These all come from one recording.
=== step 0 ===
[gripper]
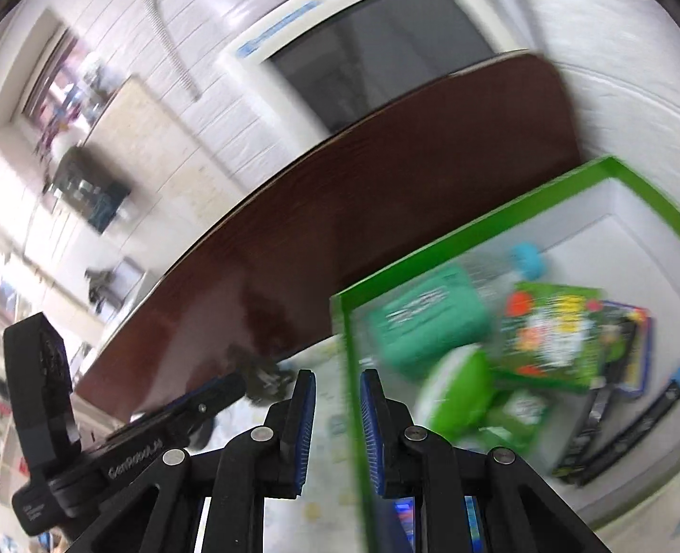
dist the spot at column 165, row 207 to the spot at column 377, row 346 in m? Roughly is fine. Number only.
0.75

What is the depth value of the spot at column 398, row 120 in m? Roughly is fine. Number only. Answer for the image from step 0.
0.15

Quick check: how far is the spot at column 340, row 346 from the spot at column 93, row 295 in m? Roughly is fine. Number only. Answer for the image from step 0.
0.98

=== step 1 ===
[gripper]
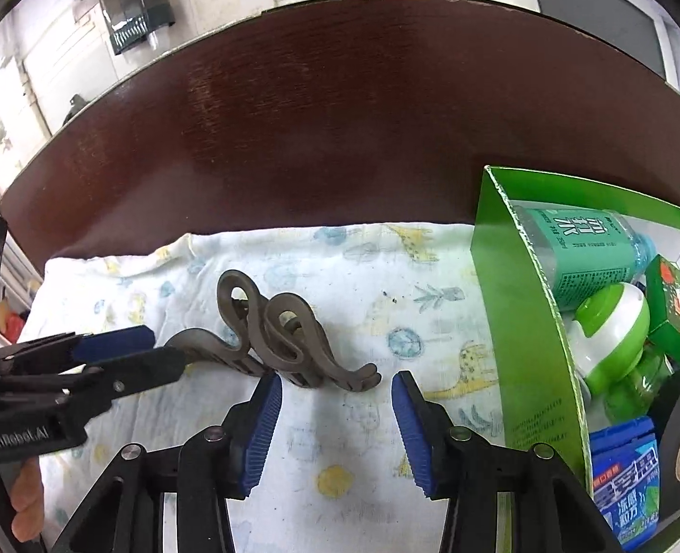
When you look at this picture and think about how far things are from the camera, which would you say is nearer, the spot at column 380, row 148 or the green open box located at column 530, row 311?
green open box located at column 530, row 311

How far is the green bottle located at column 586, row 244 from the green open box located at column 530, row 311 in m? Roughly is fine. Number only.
0.06

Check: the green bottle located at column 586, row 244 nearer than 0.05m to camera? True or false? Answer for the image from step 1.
False

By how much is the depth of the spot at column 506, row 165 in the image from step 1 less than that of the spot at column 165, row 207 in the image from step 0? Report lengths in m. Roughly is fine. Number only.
0.54

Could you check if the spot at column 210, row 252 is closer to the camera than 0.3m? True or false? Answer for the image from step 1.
True

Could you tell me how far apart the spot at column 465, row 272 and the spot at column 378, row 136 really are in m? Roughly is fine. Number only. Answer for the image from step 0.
0.12

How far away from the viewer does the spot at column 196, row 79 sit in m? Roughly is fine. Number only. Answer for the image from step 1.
0.13

